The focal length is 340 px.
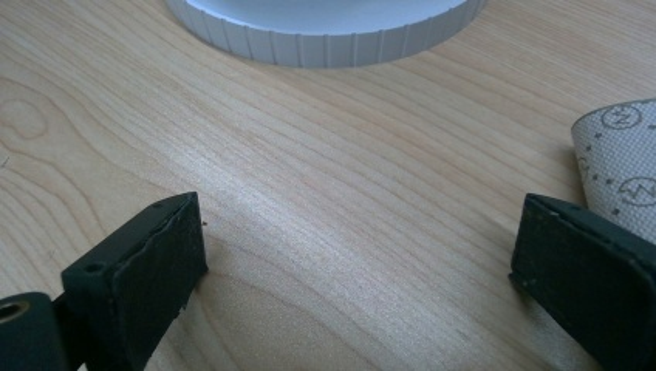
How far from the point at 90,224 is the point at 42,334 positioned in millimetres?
64

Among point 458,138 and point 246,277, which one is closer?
point 246,277

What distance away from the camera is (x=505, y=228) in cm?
10.1

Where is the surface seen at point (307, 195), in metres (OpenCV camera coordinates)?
(-0.006, 0.003, 0.107)

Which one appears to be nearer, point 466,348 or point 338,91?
point 466,348

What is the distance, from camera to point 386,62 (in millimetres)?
133

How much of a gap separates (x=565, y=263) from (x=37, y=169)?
155mm

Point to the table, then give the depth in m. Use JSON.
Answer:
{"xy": [348, 194], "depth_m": 0.107}

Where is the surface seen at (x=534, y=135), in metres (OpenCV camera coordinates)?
(0.072, -0.017, 0.117)

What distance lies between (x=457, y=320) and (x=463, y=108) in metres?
0.074

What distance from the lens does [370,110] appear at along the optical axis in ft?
0.402

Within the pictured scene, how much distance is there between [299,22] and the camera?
0.408ft

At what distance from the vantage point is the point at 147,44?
140mm

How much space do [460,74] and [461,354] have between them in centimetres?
9.9

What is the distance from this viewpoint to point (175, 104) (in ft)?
0.410

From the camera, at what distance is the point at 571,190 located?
10.7 centimetres

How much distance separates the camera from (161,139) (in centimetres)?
11.8

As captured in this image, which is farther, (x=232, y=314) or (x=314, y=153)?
(x=314, y=153)
